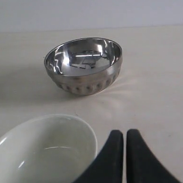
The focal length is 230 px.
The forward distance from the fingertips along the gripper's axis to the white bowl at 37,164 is 150 mm.
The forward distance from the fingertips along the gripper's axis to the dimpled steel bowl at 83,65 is 326 mm.
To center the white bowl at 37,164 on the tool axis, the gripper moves 114 mm to the left and 133 mm down.
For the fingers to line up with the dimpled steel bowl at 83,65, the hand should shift 77 mm to the left.
